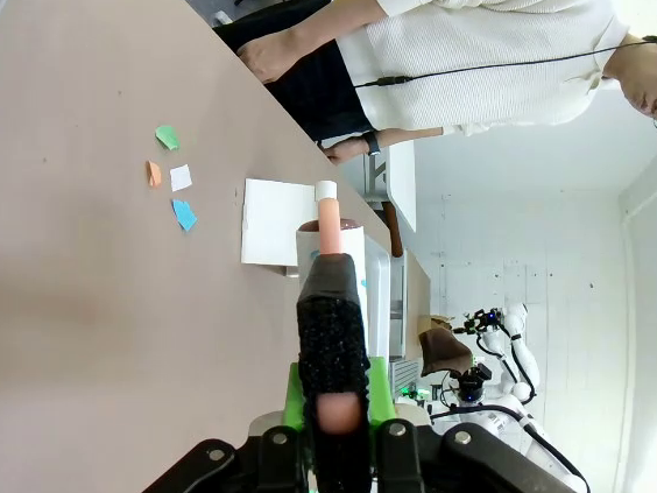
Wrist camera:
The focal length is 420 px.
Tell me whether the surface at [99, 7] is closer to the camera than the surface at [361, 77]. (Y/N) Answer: Y
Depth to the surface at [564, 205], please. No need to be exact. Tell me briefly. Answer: It's about 394 centimeters away.
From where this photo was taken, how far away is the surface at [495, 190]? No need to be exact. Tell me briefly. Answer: The camera is 420 centimeters from the surface at [495, 190].
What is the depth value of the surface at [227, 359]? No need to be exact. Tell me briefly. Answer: Around 44 centimeters.
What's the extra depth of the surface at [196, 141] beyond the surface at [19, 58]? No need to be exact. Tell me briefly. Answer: Around 20 centimeters, I think.
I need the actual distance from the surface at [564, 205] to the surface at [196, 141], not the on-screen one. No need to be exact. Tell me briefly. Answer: Approximately 441 centimeters.
